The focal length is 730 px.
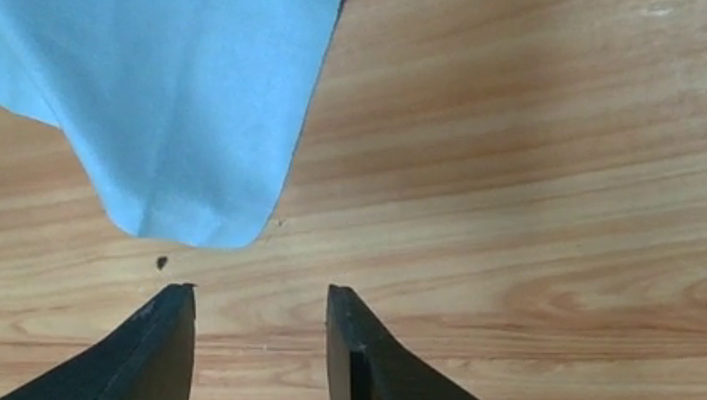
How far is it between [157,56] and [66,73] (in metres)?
0.025

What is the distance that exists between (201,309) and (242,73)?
0.073 m

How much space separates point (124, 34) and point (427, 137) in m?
0.073

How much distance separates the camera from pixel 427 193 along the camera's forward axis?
16.9cm

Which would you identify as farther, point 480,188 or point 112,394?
point 480,188

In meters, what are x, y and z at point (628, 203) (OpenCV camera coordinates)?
(0.058, 0.001, 0.159)

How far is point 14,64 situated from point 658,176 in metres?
0.153

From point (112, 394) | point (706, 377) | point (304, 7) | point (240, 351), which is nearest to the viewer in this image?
point (112, 394)

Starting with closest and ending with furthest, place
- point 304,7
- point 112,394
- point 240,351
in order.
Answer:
1. point 112,394
2. point 304,7
3. point 240,351

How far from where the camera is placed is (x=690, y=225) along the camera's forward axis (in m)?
0.158

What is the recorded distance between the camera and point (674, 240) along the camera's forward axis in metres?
0.161

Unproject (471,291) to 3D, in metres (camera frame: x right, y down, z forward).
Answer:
(0.028, 0.022, 0.178)

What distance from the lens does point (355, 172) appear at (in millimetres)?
171

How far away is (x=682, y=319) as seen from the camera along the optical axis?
16.8 centimetres

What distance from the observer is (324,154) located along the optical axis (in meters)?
0.170

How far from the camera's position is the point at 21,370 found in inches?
9.09

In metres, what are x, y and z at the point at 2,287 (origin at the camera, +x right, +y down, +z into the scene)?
(-0.109, 0.027, 0.216)

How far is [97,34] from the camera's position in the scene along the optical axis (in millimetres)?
164

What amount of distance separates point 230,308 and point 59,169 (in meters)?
0.060

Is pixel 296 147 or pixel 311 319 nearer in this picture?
pixel 296 147

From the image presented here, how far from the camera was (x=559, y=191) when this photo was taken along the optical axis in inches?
6.36
